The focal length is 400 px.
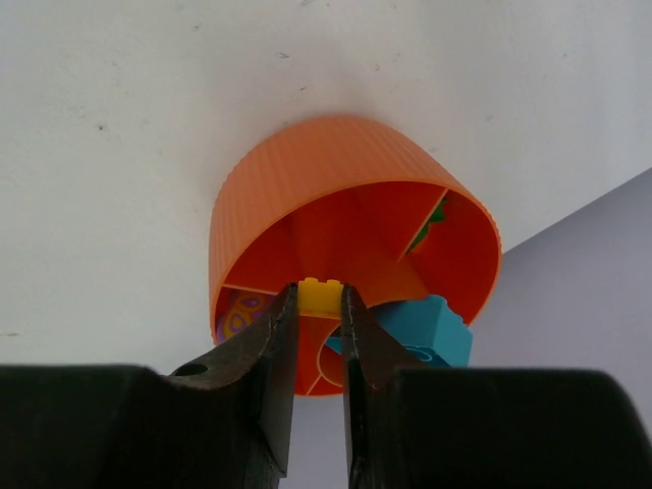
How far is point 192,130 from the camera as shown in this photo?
21.2 cm

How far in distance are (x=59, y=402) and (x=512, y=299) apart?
0.389 m

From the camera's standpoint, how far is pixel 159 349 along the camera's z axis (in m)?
0.324

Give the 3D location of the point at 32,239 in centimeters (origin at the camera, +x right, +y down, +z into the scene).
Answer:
(-17.5, -0.1, 22.9)

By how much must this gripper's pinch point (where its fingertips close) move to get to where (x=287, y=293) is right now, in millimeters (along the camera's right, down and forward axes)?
(-10, -2, -18)

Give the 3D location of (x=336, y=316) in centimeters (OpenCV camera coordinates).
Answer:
(0.1, 2.6, 14.3)

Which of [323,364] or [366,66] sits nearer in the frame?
[323,364]

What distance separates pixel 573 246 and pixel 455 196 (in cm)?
23.7

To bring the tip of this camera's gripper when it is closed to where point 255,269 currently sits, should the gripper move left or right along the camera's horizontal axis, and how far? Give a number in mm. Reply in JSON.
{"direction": "left", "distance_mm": 31}

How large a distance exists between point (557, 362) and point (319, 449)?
234 mm

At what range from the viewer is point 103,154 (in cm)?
20.8

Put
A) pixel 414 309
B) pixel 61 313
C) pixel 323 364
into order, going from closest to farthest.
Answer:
pixel 414 309
pixel 323 364
pixel 61 313

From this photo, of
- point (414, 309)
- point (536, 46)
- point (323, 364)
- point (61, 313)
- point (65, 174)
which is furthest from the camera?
point (61, 313)

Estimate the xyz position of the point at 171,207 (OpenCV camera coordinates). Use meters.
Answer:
(-0.097, -0.021, 0.239)

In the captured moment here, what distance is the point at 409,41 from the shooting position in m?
0.210

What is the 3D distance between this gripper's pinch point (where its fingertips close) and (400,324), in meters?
0.038

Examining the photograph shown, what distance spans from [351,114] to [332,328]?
4.99 inches

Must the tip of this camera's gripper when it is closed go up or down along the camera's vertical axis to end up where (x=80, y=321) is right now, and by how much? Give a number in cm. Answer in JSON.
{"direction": "down", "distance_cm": 3.8}

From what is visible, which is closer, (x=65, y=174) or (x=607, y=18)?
(x=65, y=174)

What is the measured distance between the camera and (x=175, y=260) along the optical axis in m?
0.267

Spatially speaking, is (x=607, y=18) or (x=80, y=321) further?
(x=80, y=321)

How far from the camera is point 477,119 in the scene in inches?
9.98

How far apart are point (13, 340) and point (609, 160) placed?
463mm

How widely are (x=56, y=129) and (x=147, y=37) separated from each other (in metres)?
0.066

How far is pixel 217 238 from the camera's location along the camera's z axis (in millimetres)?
189

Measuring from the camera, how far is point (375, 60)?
0.212m

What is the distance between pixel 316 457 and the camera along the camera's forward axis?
389 mm
